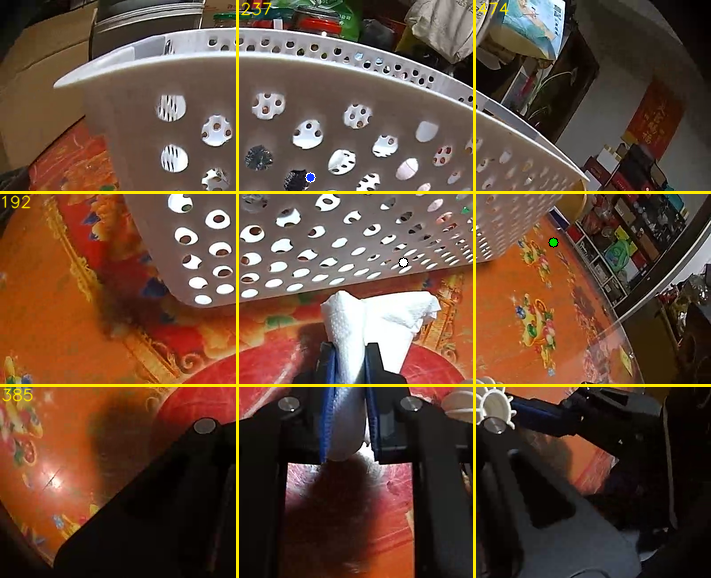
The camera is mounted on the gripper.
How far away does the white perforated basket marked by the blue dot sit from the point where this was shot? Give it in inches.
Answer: 3.0
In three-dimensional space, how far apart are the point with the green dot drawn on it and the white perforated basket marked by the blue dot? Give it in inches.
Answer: 17.2
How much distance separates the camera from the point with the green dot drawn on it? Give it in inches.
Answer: 13.7
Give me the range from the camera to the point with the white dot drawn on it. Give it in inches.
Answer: 6.0
